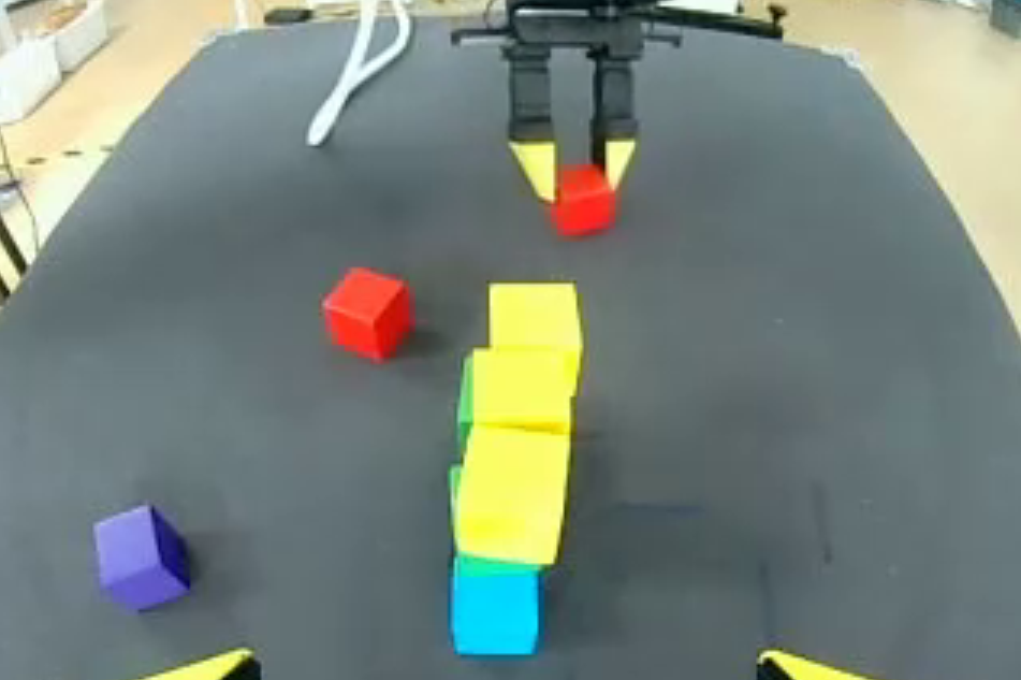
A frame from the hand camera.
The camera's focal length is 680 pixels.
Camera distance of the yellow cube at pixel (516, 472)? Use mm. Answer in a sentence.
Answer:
The yellow cube at pixel (516, 472) has a depth from the camera of 197 mm.
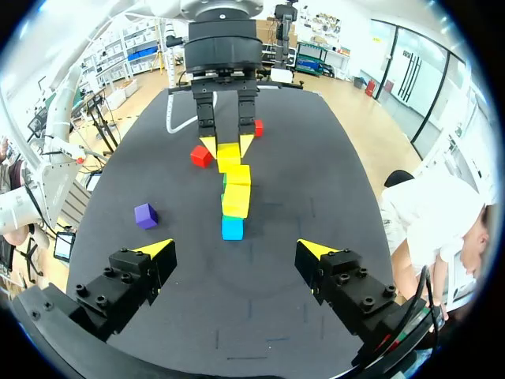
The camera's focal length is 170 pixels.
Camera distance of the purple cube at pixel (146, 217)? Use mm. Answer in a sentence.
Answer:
The purple cube at pixel (146, 217) has a depth from the camera of 233 mm.
